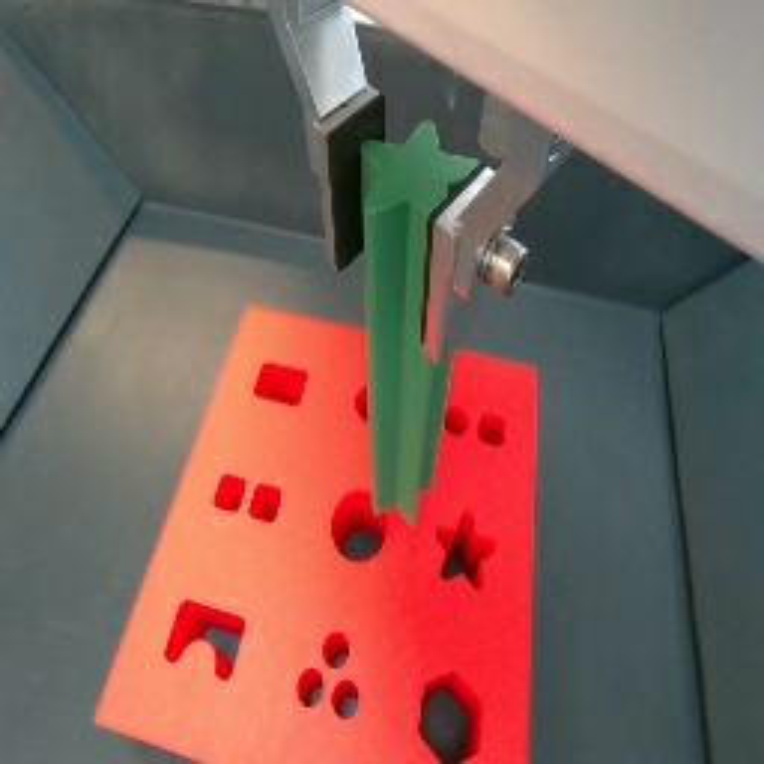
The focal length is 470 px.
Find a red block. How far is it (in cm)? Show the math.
Position in the image: (347, 625)
Opposite edges: (169, 521), (528, 599)
Size in pixels = √((528 - 169)² + (599 - 521)²) = 367 px
Real size ≈ 22.6 cm
Depth = focal length × real size / size in pixels = 470 × 22.6 / 367 = 28.9 cm
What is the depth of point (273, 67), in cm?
39.3
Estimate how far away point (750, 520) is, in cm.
30.0
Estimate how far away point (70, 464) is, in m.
0.37
